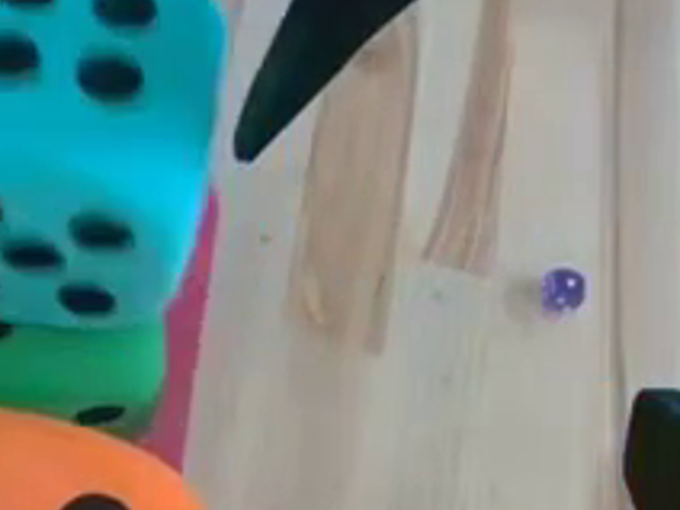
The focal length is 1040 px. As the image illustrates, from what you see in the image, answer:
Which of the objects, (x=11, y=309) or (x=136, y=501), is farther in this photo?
(x=11, y=309)

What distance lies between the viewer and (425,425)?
41.4 centimetres

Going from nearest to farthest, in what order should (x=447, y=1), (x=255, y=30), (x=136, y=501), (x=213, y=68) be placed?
1. (x=136, y=501)
2. (x=213, y=68)
3. (x=255, y=30)
4. (x=447, y=1)

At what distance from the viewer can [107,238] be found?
24.6 cm

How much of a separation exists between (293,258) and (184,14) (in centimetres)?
17.8

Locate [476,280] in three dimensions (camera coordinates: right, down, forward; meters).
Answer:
(0.055, 0.011, 0.454)

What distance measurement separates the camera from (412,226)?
1.498ft

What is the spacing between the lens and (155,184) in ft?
0.800

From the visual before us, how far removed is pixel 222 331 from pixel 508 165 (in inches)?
6.38

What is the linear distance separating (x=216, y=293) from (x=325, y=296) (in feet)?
0.149

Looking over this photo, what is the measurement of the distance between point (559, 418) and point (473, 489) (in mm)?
51

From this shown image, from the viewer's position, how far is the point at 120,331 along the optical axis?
0.966 feet

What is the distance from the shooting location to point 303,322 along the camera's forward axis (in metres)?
0.419

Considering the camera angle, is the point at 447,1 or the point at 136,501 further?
the point at 447,1

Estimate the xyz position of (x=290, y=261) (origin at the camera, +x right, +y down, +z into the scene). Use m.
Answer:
(-0.022, 0.003, 0.430)

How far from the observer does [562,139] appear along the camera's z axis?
50.6cm

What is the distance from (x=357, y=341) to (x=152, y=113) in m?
0.192

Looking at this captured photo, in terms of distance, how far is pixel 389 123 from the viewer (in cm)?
48.0

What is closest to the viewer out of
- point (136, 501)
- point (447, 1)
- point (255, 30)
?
point (136, 501)

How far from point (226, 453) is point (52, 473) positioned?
7.28 inches

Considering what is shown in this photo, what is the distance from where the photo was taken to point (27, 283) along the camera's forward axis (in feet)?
0.857

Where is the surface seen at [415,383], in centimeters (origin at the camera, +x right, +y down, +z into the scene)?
(2.8, 5.1, 42.2)
